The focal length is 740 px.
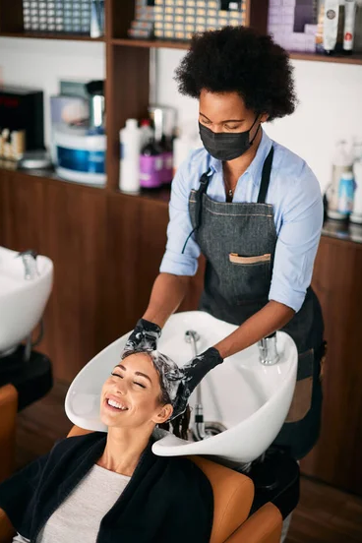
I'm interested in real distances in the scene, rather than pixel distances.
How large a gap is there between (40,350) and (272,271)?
176 centimetres

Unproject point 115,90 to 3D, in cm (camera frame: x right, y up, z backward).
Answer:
(-24, 65, -270)

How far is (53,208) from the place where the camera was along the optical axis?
9.81 ft

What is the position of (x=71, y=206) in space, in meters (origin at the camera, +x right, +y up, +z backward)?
(-0.43, 0.26, -2.93)

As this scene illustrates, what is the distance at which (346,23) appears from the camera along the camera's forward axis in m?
2.21

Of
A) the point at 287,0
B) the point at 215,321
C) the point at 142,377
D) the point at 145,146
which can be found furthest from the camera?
the point at 145,146

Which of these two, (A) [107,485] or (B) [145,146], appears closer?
(A) [107,485]

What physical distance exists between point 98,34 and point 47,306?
116 centimetres

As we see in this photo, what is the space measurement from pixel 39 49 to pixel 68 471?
2.13 metres

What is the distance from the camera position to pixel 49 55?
316 cm

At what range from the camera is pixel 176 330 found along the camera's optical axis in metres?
1.89

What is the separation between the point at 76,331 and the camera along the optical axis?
3.14m

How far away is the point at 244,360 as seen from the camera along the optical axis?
1803 mm

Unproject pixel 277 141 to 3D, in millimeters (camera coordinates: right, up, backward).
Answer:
(341, 458, -2615)

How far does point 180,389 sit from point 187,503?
8.9 inches

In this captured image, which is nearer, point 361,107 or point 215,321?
point 215,321

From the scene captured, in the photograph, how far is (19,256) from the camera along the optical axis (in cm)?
229

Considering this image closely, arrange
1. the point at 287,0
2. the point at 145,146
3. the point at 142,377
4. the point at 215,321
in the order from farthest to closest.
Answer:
the point at 145,146
the point at 287,0
the point at 215,321
the point at 142,377

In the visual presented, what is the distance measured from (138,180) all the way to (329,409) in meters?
1.07

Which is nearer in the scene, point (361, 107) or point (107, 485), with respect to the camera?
point (107, 485)

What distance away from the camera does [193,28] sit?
251 centimetres

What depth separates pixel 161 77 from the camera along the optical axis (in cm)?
286

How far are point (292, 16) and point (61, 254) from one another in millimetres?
1329
